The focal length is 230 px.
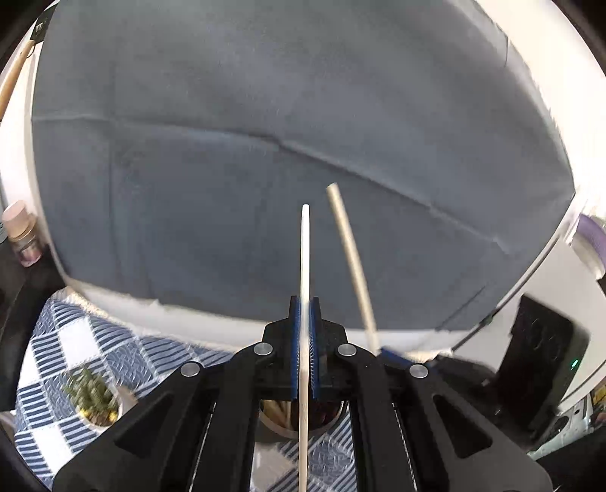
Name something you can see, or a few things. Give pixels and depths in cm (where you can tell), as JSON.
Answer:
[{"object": "grey backdrop", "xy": [265, 133], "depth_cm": 20.0}, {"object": "black holder cup", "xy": [272, 432]}, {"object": "blue-and-white checked cloth", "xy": [76, 341]}, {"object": "small potted cactus", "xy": [93, 397]}, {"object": "pale chopstick", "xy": [305, 257]}]

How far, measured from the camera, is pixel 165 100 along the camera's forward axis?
161mm

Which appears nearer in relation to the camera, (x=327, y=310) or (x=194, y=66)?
(x=194, y=66)

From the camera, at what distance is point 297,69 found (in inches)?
6.46

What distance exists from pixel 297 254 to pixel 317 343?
0.22 meters

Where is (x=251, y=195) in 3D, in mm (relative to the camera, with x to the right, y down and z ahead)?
(-54, -54, 241)

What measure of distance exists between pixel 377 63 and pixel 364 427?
25.5cm

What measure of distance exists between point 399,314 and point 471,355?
0.55 m

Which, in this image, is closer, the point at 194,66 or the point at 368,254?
the point at 194,66

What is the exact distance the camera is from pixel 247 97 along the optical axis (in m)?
0.17

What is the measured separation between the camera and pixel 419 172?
242 mm

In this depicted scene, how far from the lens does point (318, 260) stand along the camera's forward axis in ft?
1.03

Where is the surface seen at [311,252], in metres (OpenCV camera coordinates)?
(0.012, 0.009, 0.303)

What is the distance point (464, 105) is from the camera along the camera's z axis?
0.614ft

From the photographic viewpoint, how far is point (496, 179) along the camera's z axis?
25.6cm

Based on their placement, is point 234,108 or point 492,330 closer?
point 234,108

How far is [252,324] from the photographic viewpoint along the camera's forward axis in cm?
40.4

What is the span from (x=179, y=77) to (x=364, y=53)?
17.3 cm
